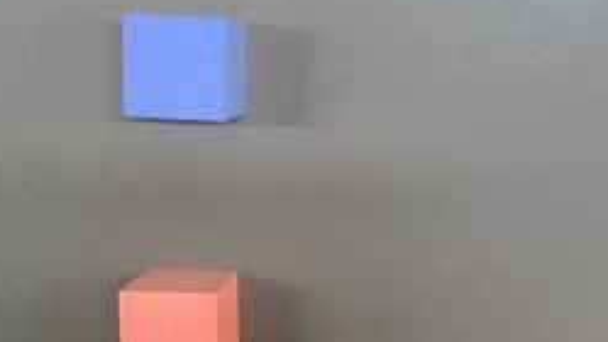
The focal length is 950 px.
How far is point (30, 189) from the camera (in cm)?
63.5
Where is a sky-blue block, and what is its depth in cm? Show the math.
Pixel: (184, 62)
Endpoints: (184, 15), (184, 120)
Size in the image = 120 - 15 = 105 px
Actual size ≈ 6.1 cm
Depth = focal length · actual size / size in the image = 950 · 6.1 / 105 = 55.2 cm
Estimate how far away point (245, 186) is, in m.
0.631
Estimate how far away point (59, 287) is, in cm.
64.9
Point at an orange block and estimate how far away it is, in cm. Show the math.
Pixel: (179, 338)
Endpoints: (120, 327), (238, 327)
Size in the image = 238 - 120 = 118 px
Actual size ≈ 7.2 cm
Depth = focal length · actual size / size in the image = 950 · 7.2 / 118 = 58.0 cm
